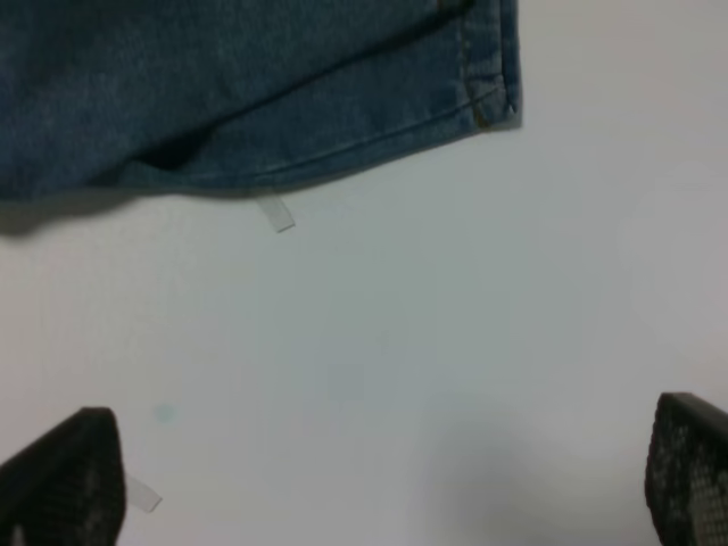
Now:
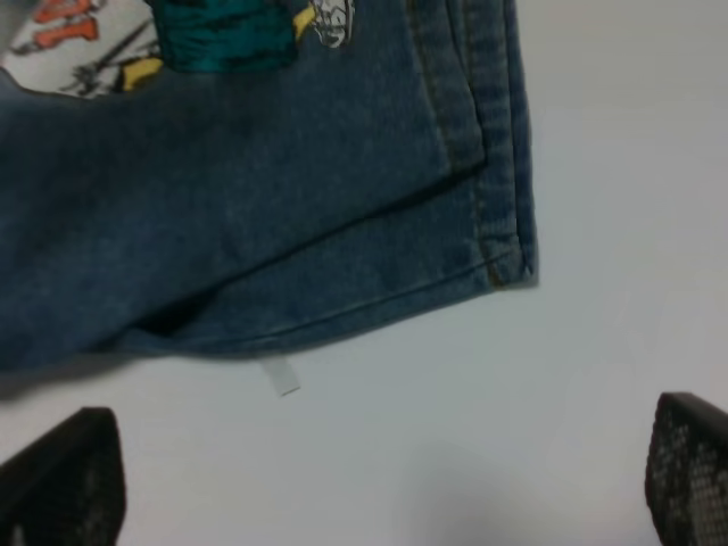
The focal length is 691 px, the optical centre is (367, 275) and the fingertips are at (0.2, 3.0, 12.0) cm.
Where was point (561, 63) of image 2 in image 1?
out of view
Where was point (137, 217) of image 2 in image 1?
[131, 53]
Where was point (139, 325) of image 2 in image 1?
[140, 158]
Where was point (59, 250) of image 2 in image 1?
[58, 83]
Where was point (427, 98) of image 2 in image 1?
out of view
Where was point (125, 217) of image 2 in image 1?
[120, 52]
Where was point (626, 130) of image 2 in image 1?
out of view
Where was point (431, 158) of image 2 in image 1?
out of view
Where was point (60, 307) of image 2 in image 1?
[64, 138]
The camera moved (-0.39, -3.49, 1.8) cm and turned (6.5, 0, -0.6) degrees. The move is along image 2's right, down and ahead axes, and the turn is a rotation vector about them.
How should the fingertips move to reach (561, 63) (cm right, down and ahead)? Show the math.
Match in image 1: out of view, so can't triangulate
Estimated depth ≈ 30.6 cm
Right of the camera = (x - centre x) · depth / focal length = (561 - 367) · 30.6 / 691 = 8.6 cm
Down from the camera = (y - centre y) · depth / focal length = (63 - 275) · 30.6 / 691 = -9.4 cm
From the fingertips = (right, down, depth) - fingertips = (8.6, -9.4, 30.6) - (0.2, 3.0, 12.0) = (8.4, -12.4, 18.6) cm
Between the fingers? no
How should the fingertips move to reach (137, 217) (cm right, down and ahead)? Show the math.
Match in image 1: (131, 53)
Lens distortion: small
Without the rotation = (131, 53) rotated by (-6.5, 0, 0.6) degrees = (140, 134)
Parallax in y = 134 - 217 = -83 px
Pixels from centre = 134 - 275 = -141 px
Depth = (focal length · move down - pixels from centre · move ahead) / parallax = (691 · (-3.49) - (-141) · 1.8) / (-83) = (-2411.59 - (-253.8)) / (-83) = -2157.79 / (-83) = 26.0 cm
Right of the camera = (x - centre x) · depth / focal length = (137 - 367) · 26.0 / 691 = -8.7 cm
Down from the camera = (y - centre y) · depth / focal length = (217 - 275) · 26.0 / 691 = -2.2 cm
From the fingertips = (right, down, depth) - fingertips = (-8.7, -2.2, 26.0) - (0.2, 3.0, 12.0) = (-8.9, -5.2, 14.0) cm
Between the fingers? no
